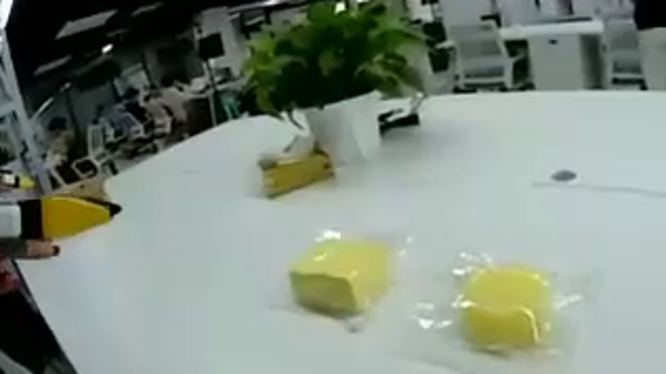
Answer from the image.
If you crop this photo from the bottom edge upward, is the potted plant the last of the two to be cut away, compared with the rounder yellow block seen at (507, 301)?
yes
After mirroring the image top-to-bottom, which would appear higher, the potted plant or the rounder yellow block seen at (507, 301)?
the rounder yellow block
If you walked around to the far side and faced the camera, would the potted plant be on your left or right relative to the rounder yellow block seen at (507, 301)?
right
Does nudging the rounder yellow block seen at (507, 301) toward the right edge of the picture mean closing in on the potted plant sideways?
no
